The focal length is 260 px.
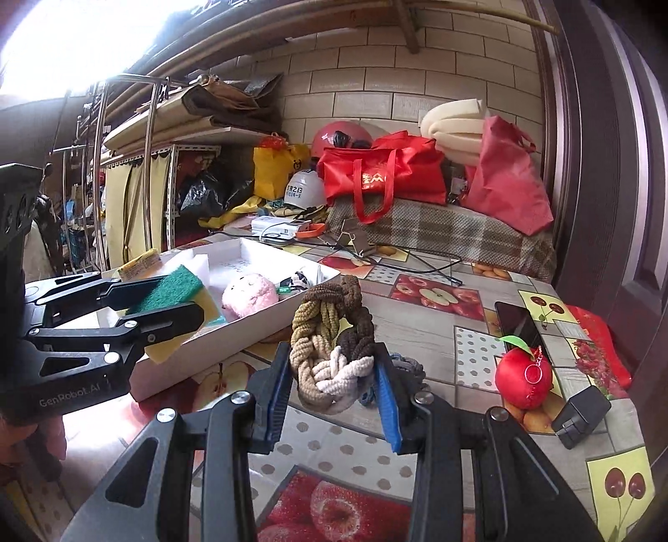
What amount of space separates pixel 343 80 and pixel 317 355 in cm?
125.8

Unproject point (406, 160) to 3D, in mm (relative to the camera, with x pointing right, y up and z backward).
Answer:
(213, 346, -649)

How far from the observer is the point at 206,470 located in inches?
1.80

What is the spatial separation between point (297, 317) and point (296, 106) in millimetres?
1286

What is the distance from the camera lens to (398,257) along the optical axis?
578 mm

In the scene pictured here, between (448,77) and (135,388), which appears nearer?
(135,388)

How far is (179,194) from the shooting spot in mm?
983

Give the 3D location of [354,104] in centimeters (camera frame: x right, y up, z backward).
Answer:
(10.6, 79.8, -94.2)

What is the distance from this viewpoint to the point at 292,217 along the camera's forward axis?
0.916 meters

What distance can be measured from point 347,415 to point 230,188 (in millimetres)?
1102

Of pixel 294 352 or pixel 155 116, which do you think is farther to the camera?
pixel 155 116

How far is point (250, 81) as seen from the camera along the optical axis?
836 millimetres

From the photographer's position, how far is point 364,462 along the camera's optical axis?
0.481 ft

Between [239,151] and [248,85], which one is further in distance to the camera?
[239,151]

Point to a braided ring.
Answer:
[331,338]

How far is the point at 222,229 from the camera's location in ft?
3.581

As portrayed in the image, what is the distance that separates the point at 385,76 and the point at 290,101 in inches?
19.08

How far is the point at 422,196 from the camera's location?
695mm

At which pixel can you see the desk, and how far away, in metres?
(418,333), 0.303 metres
